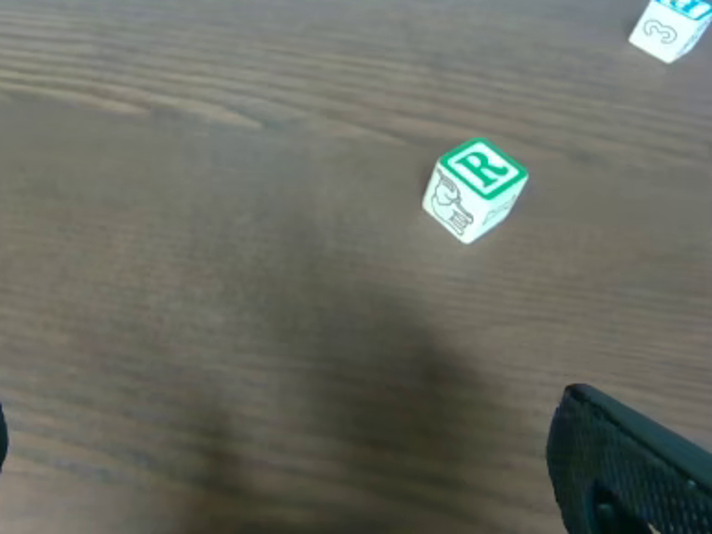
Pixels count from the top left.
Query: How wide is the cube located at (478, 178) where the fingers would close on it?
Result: 1.5 inches
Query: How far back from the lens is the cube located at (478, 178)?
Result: 10.0 inches
